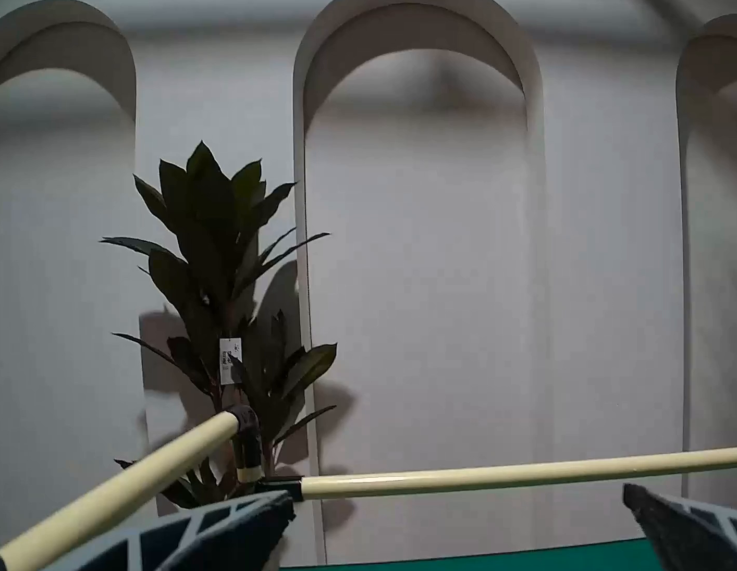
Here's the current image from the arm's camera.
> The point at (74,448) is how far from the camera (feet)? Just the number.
6.4
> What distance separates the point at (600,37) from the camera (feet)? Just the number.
5.8
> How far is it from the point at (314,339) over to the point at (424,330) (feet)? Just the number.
1.3
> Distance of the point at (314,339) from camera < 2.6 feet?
No
